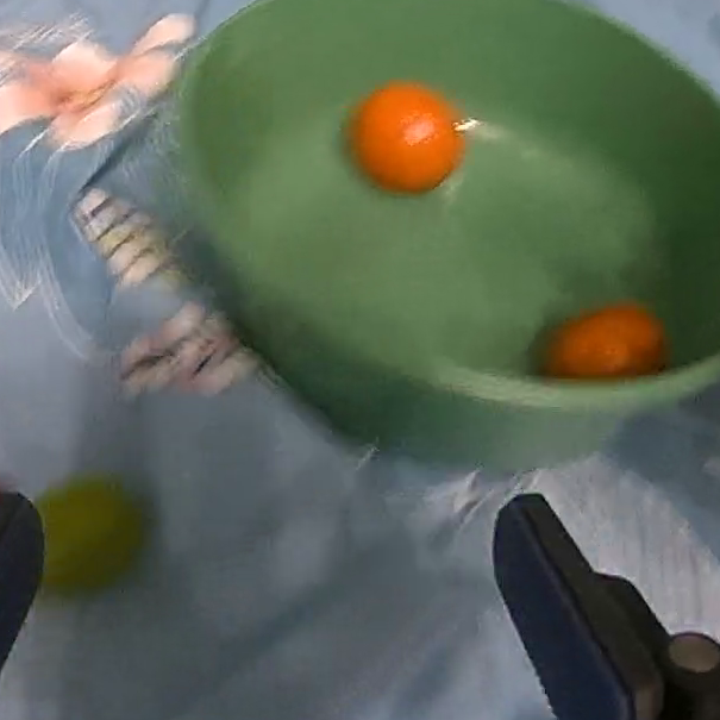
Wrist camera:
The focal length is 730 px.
Question: If the large orange near (x=404, y=136) and the yellow-green fruit near (x=93, y=517) swapped places, which one would move leftward in the picture, the large orange near (x=404, y=136) or the yellow-green fruit near (x=93, y=517)?
Answer: The large orange

Question: A helper must lay a rope straight from the camera to one object. Which requires the shortest rope, the yellow-green fruit near (x=93, y=517) or the large orange near (x=404, y=136)?
Answer: The yellow-green fruit

Question: In a mirrored, selfie-style preview of this shot, which way from the yellow-green fruit near (x=93, y=517) is the large orange near (x=404, y=136): left or right?
Answer: Left

